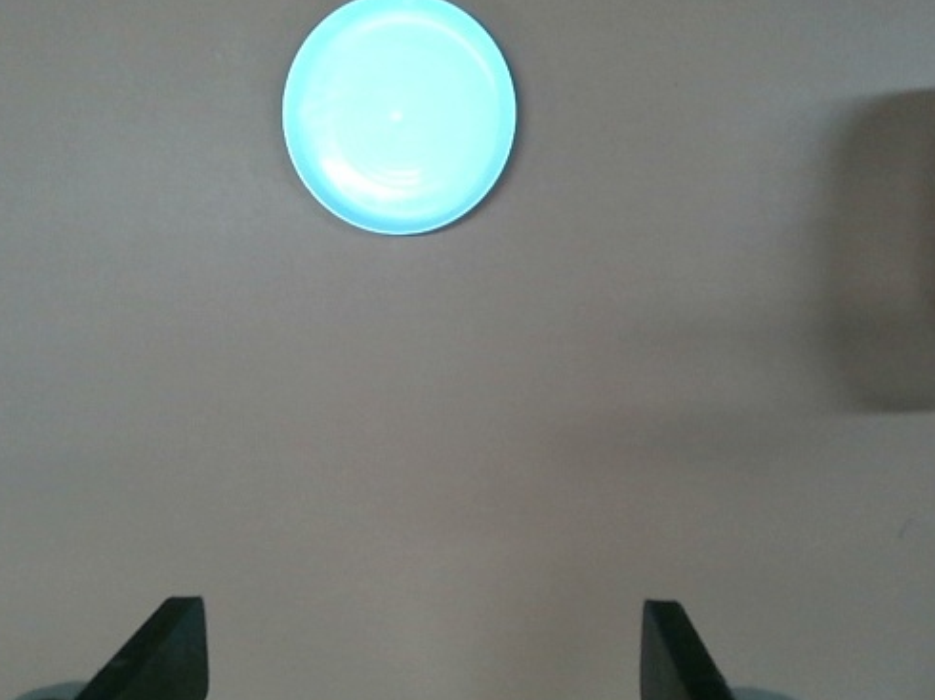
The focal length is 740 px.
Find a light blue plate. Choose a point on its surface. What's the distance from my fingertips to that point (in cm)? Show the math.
Where the fingertips would meet: pixel (423, 642), depth ≈ 16.4 cm
Light blue plate: pixel (397, 105), depth ≈ 59.0 cm
Forward = object depth - fingertip depth = 59.0 - 16.4 = 42.6 cm
Right of the fingertips ≈ -4.7 cm
Down from the fingertips ≈ -26.8 cm
Distance = sqrt(forward^2 + right^2 + down^2) = sqrt(42.6^2 + (-4.7)^2 + (-26.8)^2) = 50.5 cm
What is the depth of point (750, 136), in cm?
58.6
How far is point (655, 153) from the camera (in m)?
0.592
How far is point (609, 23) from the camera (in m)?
0.578
